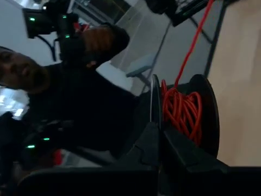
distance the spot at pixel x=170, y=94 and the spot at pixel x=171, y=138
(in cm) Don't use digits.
five centimetres
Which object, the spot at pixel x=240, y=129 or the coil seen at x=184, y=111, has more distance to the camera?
the spot at pixel x=240, y=129
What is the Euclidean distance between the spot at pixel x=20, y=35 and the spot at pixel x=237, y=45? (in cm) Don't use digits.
two hundred eighty-seven centimetres
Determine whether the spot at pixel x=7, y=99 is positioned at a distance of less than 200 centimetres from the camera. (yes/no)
no
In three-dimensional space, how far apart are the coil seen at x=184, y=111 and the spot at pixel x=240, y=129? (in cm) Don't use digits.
twenty-seven centimetres
